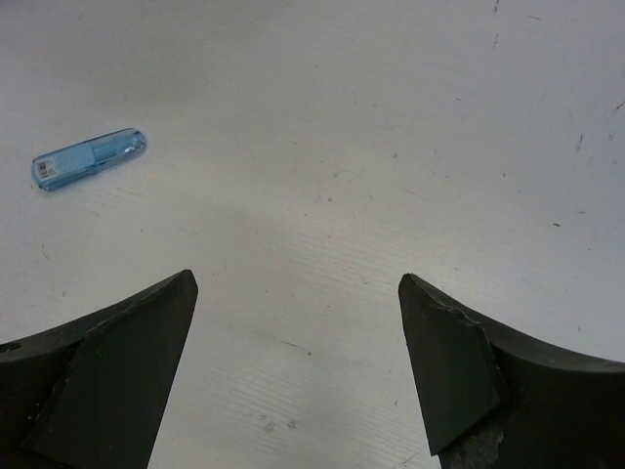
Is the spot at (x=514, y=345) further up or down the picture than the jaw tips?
The spot at (x=514, y=345) is further down in the picture.

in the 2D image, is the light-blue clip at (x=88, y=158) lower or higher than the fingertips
The light-blue clip at (x=88, y=158) is higher in the 2D image.

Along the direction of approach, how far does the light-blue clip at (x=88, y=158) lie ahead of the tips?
About 143 millimetres, forward only.

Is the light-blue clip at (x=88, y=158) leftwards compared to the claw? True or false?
True

